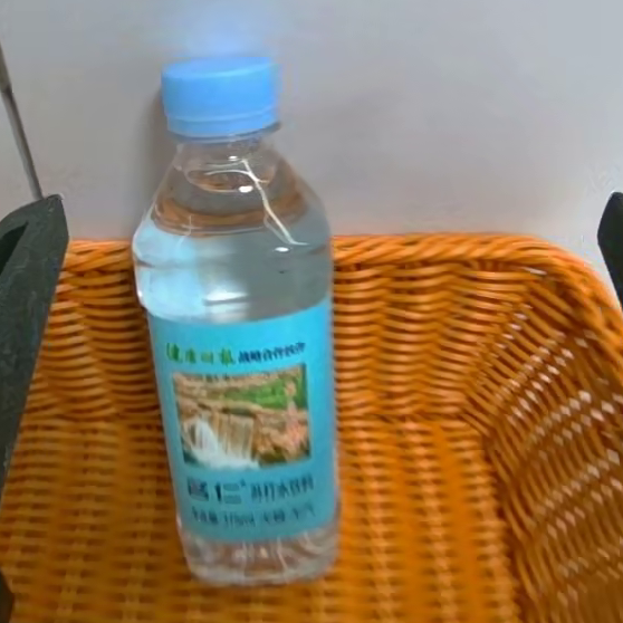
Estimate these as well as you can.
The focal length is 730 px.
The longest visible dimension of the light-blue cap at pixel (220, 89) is 36 millimetres.
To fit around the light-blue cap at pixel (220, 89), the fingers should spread 25 millimetres.
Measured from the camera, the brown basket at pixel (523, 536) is 279 millimetres away.
